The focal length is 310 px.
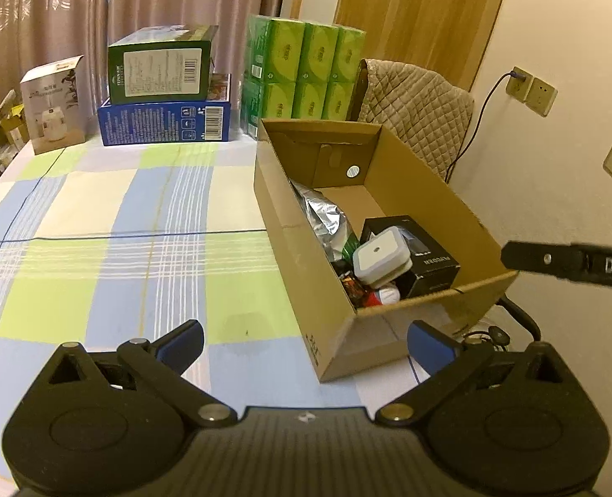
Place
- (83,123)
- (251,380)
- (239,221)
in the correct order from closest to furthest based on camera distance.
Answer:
(251,380) → (239,221) → (83,123)

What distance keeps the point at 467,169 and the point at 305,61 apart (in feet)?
2.052

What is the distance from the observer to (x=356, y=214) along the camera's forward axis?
49.2cm

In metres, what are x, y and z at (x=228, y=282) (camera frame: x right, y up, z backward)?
(-0.091, -0.040, -0.356)

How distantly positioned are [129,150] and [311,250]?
1.536 ft

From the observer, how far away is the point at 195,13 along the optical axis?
1.054 meters

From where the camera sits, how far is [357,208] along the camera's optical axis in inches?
19.77

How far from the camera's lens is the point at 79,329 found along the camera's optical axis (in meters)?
0.266

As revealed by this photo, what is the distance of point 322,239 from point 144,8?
1.431m

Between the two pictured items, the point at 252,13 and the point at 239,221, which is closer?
the point at 239,221

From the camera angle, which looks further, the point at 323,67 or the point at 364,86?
the point at 364,86

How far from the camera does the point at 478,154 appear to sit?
81.4cm

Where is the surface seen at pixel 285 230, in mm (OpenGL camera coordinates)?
(-22, 19, -328)

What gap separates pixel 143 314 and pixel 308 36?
54.0 centimetres

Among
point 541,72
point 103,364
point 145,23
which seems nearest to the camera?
point 103,364

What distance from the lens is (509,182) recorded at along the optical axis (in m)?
0.717

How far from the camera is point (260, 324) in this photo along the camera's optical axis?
0.325 meters

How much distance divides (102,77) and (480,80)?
1597 mm

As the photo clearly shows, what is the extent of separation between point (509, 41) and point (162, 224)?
975mm

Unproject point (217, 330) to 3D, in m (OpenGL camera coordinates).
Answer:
(-0.093, -0.086, -0.309)

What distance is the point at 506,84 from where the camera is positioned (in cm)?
65.1

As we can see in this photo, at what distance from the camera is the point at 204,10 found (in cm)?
104.8

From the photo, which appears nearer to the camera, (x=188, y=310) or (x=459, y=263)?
(x=188, y=310)
